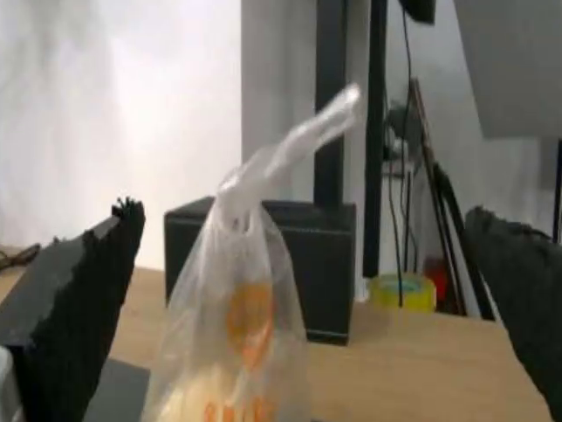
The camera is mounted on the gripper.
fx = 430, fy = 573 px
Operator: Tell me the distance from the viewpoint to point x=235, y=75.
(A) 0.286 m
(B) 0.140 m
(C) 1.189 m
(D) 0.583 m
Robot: D
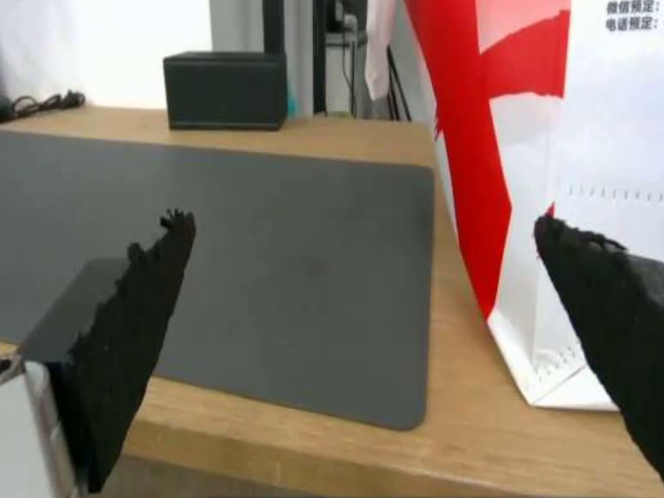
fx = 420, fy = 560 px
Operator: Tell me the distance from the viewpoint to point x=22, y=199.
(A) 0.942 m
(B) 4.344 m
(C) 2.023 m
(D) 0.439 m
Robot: D
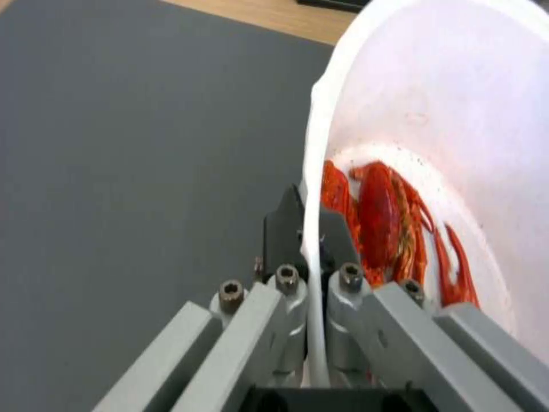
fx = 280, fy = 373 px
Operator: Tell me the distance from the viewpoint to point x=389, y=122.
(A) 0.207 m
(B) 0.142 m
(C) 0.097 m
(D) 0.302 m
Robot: A
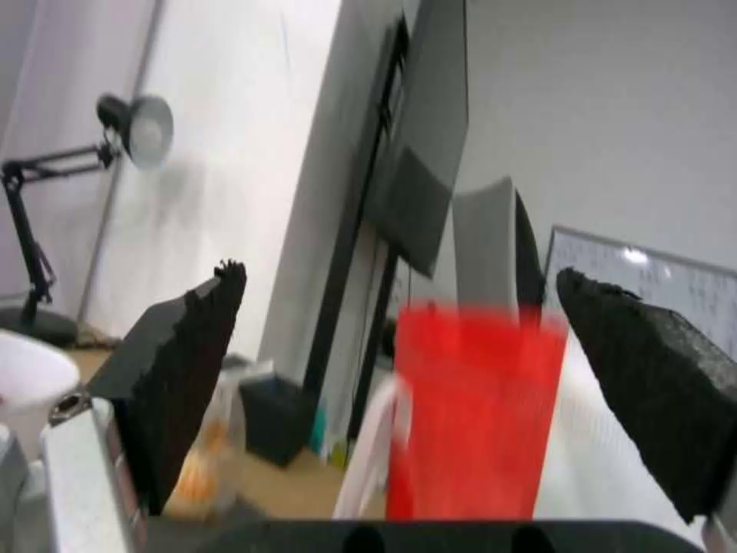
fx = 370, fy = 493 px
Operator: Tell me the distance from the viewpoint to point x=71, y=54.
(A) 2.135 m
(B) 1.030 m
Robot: B
